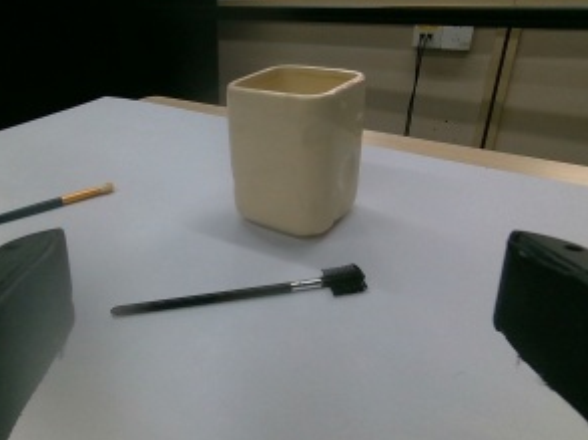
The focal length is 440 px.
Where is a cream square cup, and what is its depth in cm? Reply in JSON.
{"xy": [298, 147], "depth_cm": 28.9}
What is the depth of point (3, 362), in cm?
6.4
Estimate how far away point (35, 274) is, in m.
0.07
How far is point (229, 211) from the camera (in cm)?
37.7
